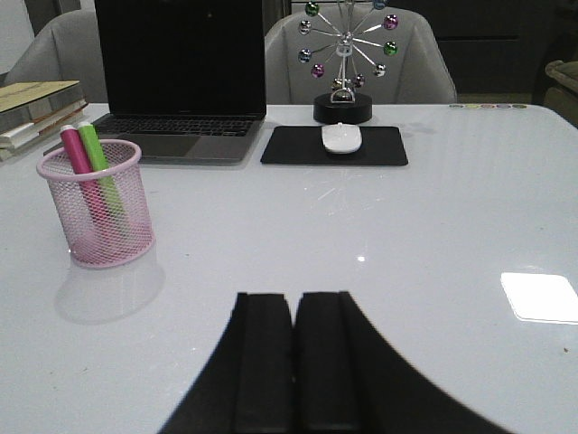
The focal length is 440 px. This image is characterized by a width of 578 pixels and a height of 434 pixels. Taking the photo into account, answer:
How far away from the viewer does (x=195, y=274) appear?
0.41 m

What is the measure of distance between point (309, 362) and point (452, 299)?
12.35 inches

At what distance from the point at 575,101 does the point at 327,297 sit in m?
1.55

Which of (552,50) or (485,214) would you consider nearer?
(485,214)

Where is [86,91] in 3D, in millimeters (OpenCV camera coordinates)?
(-534, -306, 1195)

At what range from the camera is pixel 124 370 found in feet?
1.04

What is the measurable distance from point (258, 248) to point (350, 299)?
33.9 centimetres

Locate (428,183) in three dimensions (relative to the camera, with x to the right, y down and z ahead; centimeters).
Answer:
(17.7, -2.8, 55.6)

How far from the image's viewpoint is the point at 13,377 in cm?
31.6

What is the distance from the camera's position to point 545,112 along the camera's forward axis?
30.80 inches

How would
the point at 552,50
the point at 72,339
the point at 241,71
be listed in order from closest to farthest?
the point at 72,339 → the point at 241,71 → the point at 552,50

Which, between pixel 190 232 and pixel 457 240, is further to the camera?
pixel 190 232

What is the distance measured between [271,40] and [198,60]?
10.91 inches

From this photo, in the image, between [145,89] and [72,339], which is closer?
[72,339]

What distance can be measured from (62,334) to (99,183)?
0.415 feet

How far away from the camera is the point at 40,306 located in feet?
1.25

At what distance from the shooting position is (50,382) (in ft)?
1.02

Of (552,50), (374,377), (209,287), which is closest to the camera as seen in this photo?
(374,377)

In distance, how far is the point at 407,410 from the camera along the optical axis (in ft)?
0.23

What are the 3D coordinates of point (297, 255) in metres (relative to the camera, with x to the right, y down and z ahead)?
(0.011, 0.047, 0.432)

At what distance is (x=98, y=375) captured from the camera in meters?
0.32

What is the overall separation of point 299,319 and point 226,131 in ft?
2.14

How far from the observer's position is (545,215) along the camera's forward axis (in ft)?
1.58
